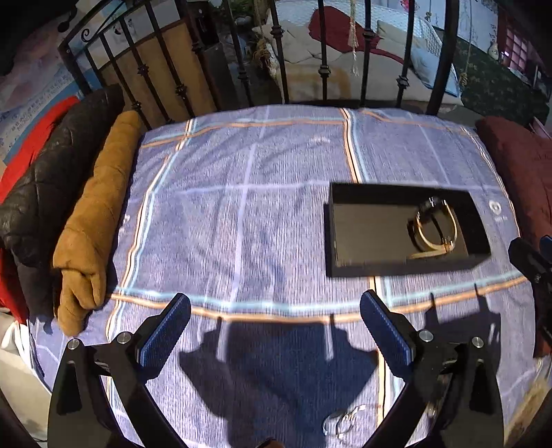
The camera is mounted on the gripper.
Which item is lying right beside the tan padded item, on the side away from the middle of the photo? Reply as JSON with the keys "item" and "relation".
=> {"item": "black padded item", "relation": "next to the tan padded item"}
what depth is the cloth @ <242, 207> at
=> 255 mm
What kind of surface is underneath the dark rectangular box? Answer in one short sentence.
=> It is on a bluish-grey cloth with orange and pale blue stripes.
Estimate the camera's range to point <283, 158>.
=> 286 mm
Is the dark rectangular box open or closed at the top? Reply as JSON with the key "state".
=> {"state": "open"}
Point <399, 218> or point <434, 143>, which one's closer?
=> point <399, 218>
